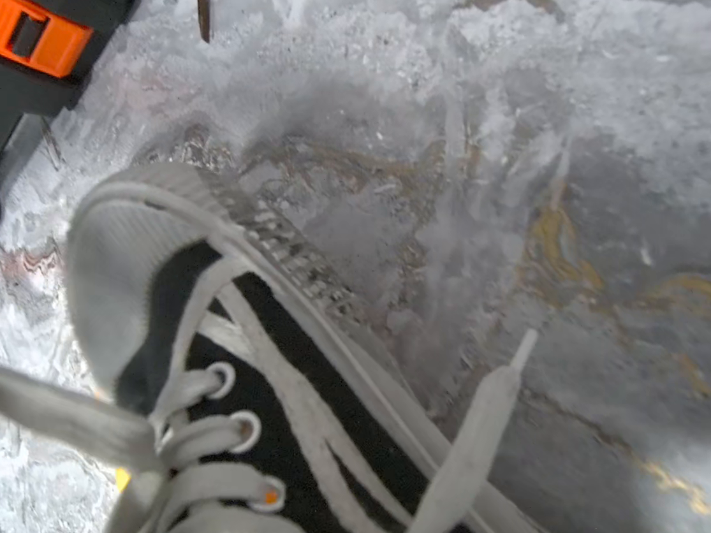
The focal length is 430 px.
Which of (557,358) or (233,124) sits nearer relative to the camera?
(557,358)

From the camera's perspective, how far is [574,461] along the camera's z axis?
0.445 feet

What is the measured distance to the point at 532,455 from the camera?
142 mm

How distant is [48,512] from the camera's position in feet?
1.01

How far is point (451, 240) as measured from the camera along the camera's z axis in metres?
0.16

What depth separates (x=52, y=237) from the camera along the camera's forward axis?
1.035 feet

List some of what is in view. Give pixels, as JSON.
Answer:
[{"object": "ribbed toe cap", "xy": [120, 258]}, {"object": "metal-rimmed eyelets", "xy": [249, 430]}]

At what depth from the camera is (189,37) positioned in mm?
245

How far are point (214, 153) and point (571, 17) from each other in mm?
169

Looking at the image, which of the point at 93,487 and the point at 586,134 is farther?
the point at 93,487

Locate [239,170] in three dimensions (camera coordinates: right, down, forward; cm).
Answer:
(-5.9, -4.4, 22.0)

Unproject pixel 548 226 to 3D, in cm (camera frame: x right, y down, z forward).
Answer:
(6.4, -1.2, 14.5)

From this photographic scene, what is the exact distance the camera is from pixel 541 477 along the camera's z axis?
0.14 meters

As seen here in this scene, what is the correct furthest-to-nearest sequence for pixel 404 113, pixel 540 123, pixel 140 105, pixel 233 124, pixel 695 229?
1. pixel 140 105
2. pixel 233 124
3. pixel 404 113
4. pixel 540 123
5. pixel 695 229

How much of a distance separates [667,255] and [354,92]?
5.06 inches

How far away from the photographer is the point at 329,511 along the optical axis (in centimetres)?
8.8

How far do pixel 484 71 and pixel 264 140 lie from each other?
10.5 centimetres

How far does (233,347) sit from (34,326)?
296mm
